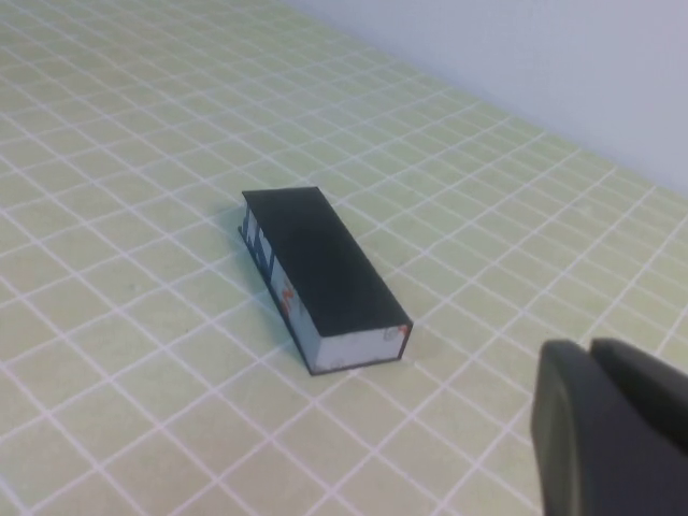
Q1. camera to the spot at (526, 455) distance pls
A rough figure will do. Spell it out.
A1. Forty centimetres.

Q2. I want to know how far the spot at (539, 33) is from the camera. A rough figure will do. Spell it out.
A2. Seventy-seven centimetres.

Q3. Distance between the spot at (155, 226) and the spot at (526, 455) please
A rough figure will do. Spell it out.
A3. Thirty-one centimetres.

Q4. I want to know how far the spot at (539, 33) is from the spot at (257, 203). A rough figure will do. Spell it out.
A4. Forty-seven centimetres.

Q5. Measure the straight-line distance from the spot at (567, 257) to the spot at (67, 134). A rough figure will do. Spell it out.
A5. Forty-five centimetres.

